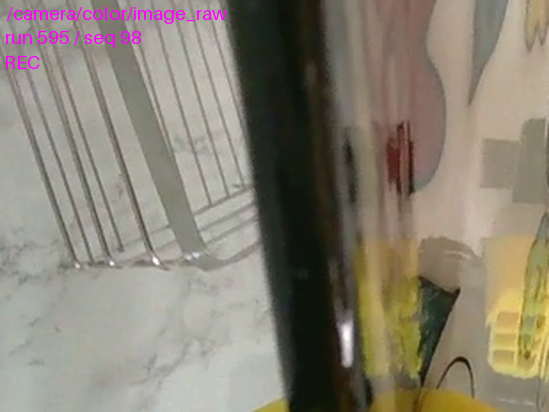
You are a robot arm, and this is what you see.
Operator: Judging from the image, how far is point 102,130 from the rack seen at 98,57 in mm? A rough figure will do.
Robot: 53 mm
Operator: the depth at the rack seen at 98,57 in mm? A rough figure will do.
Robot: 495 mm
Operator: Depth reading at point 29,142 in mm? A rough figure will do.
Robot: 421 mm
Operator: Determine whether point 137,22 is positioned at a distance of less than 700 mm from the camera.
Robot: yep
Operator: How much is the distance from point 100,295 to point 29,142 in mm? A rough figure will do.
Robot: 100 mm
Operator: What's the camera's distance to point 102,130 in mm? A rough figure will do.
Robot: 482 mm
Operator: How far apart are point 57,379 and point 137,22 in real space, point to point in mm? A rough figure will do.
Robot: 280 mm
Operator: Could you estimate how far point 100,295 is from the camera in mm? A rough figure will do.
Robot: 445 mm
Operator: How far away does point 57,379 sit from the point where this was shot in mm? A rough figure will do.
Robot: 400 mm
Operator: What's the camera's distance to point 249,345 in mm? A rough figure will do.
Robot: 595 mm
